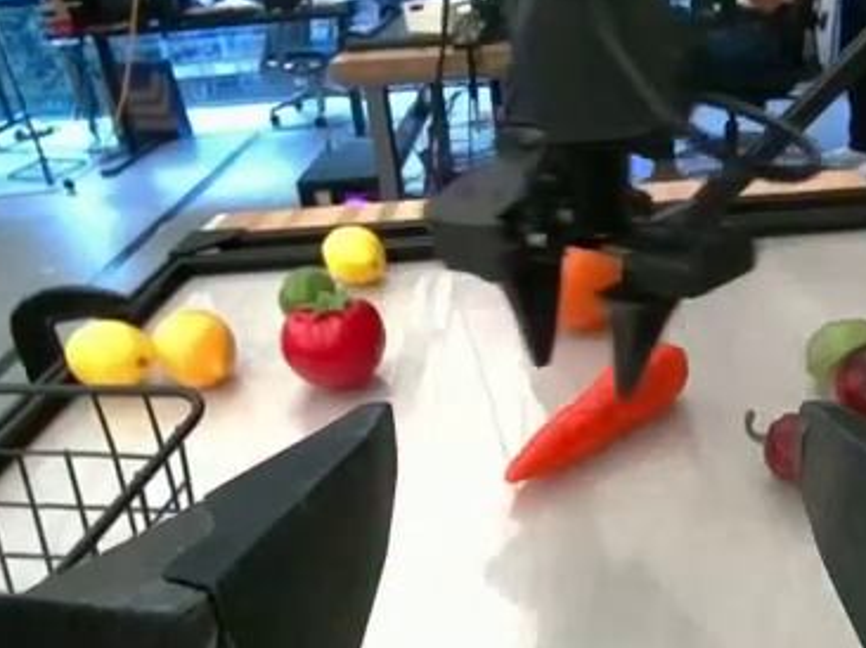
If the robot shifts sideways to the camera's right, does it go away from or toward the carrot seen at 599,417?
toward

From the viewpoint of someone standing in front of the camera but facing away from the lens, on which side, left or right, does the carrot sit relative to the tomato seen at 332,332?
right

